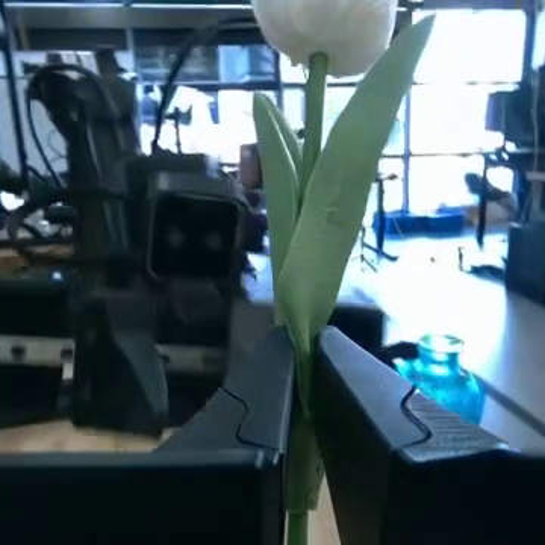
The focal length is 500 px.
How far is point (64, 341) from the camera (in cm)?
21.5
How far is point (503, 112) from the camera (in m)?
3.591
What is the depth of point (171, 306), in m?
0.228
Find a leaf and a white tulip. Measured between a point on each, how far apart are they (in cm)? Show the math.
Leaf: at (345, 171), depth ≈ 10.1 cm
White tulip: at (342, 29), depth ≈ 10.3 cm
Offset across the image ≈ 3.0 cm
Depth offset = 10.3 − 10.1 = 0.2 cm
Total distance = √(offset across the image² + depth offset²) = √(3.0² + 0.2²) = 3.0 cm
